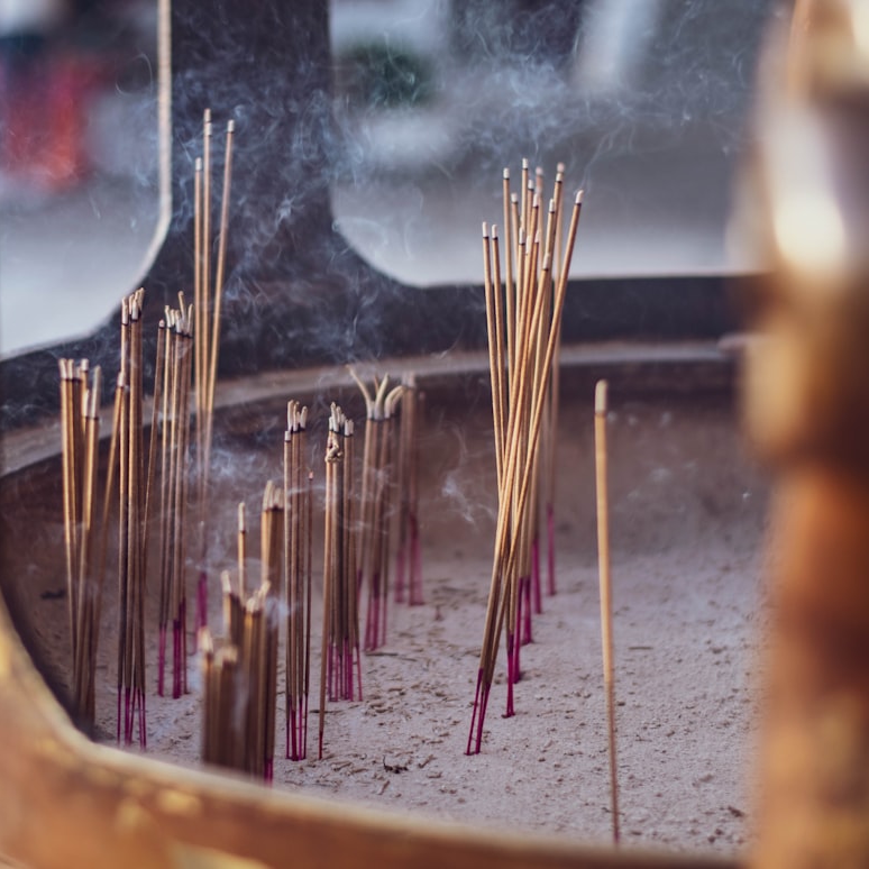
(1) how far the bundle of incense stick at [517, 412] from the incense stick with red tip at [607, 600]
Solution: 7.6 inches
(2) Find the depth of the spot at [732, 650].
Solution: 47.1 inches
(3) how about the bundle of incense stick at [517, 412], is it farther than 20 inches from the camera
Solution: yes
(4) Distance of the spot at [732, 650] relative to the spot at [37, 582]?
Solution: 16.1 inches
